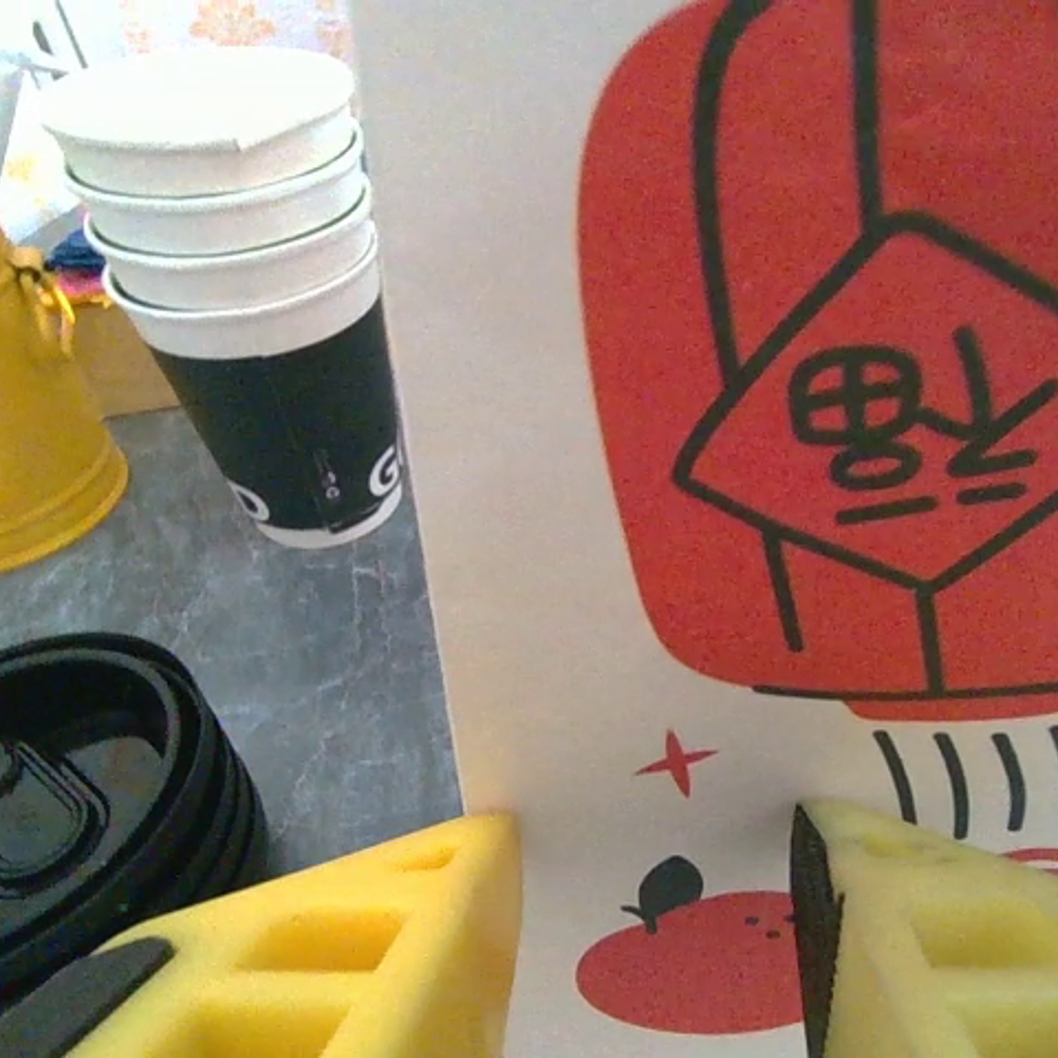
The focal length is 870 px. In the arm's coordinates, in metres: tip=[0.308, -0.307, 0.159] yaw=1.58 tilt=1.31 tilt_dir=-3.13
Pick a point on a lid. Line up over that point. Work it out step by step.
Lid: at (199, 98)
Spot straight below the gripper: (657, 851)
Error right in the picture ≈ -0.130 m
Error up in the picture ≈ 0.217 m
Picture right, in the arm's axes = (cos(yaw), sin(yaw)) = (cos(1.58), sin(1.58)) = (-0.009, 1.000)
Picture up, in the arm's axes = (-sin(yaw), cos(yaw)) = (-1.000, -0.009)
Move = error right · picture right + error up · picture up = -0.130 · (-0.009, 1.000) + 0.217 · (-1.000, -0.009) = (-0.216, -0.132) m
Target = tip + move = (0.308, -0.307) + (-0.216, -0.132) = (0.092, -0.439) m
Length of the move = √((-0.216)² + (-0.132)²) = 0.253 m
Lined up before moving (within 0.02 m)? 0.253 ≥ 0.02, so no
